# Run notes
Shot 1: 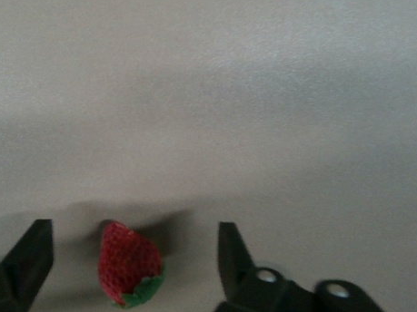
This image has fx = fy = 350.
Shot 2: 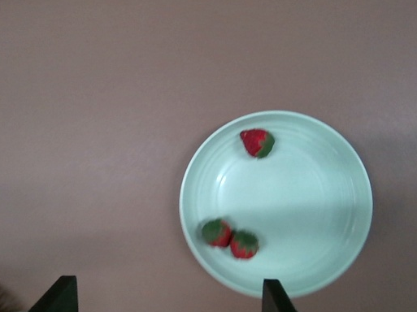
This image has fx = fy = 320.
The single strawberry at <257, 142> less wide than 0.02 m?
No
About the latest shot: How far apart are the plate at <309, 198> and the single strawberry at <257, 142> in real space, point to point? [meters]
0.088 m
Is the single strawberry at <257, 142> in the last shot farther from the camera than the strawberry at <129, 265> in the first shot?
Yes
